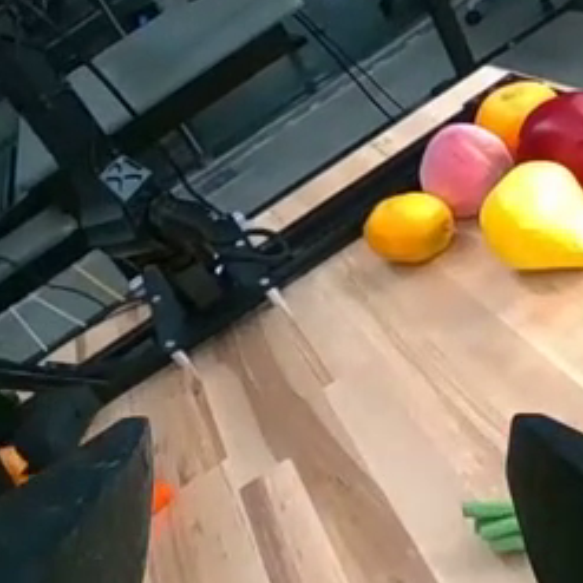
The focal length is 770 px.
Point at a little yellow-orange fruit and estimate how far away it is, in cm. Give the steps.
Position in the image: (409, 223)
Endpoints: (364, 227), (454, 227)
Size in pixels = 454 − 364 = 90 px
Physical size ≈ 7.5 cm
Depth = focal length × physical size ÷ size in pixels = 770 × 7.5 ÷ 90 = 64.2 cm
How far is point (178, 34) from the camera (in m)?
1.296
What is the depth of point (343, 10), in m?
3.624
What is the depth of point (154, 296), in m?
0.800
